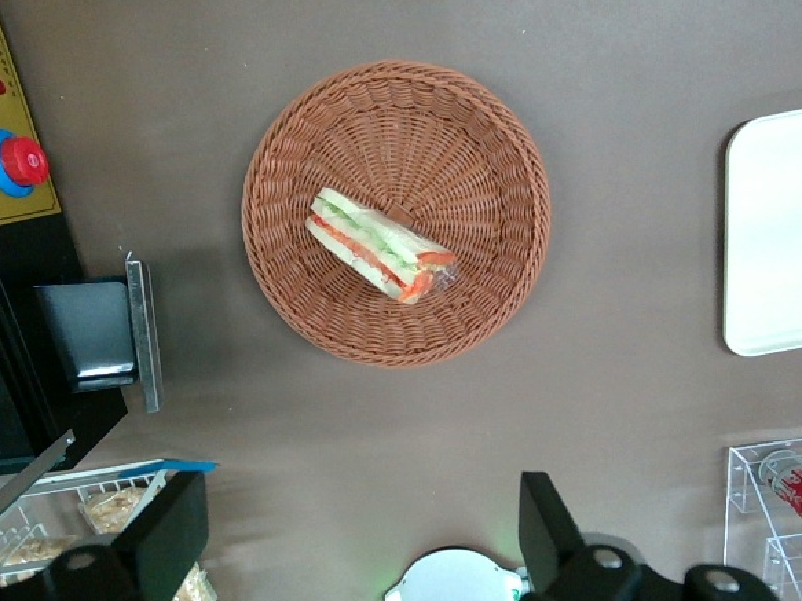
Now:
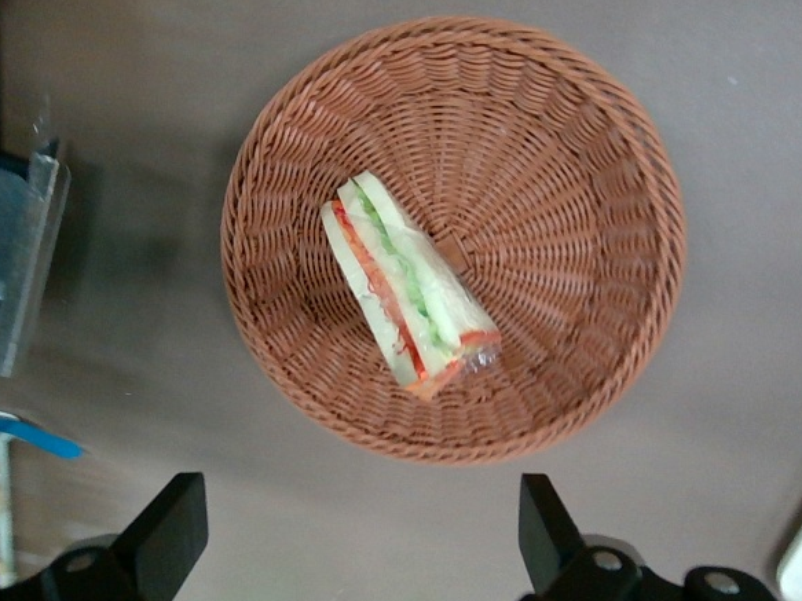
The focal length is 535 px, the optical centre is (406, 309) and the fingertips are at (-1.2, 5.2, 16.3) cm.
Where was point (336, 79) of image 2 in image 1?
[281, 140]
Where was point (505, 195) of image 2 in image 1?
[415, 164]
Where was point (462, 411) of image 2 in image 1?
[454, 317]
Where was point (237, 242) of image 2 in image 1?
[263, 266]
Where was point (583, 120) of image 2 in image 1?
[439, 98]
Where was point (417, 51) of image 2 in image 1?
[321, 103]
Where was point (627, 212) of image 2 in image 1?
[495, 141]
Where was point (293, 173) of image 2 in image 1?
[279, 209]
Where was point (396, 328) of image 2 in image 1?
[379, 269]
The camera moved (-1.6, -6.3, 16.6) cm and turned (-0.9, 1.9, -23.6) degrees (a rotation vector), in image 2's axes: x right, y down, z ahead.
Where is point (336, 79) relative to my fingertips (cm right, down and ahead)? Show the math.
Same point in image 1: (281, 140)
Lens distortion: small, but the parallax is too slight for a reliable depth
Depth ≈ 31.2 cm
Right of the camera = (x − centre x) × depth / focal length = (336 − 406) × 31.2 / 535 = -4.1 cm
Down from the camera = (y − centre y) × depth / focal length = (79 − 309) × 31.2 / 535 = -13.4 cm
Offset = (right, down, depth) − fingertips = (-4.1, -13.4, 31.2) − (-1.2, 5.2, 16.3) = (-2.9, -18.6, 14.9) cm
Between the fingers? no
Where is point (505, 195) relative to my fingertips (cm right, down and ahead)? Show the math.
Same point in image 1: (415, 164)
Lens distortion: small
With the camera's turn undone = (415, 164) rotated by (0.9, -1.9, 23.6) degrees = (457, 168)
Shift in x = 457 − 505 = -48 px
Pixels from centre = 457 − 406 = 51 px
Depth = (focal length × move right − pixels from centre × move ahead) / shift = (535 × (-1.6) − 51 × 16.6) / (-48) = (-856 − 846.6) / (-48) = -1702.6 / (-48) = 35.5 cm
Right of the camera = (x − centre x) × depth / focal length = (505 − 406) × 35.5 / 535 = 6.6 cm
Down from the camera = (y − centre y) × depth / focal length = (195 − 309) × 35.5 / 535 = -7.6 cm
Offset = (right, down, depth) − fingertips = (6.6, -7.6, 35.5) − (-1.2, 5.2, 16.3) = (7.8, -12.8, 19.2) cm
Between the fingers? no
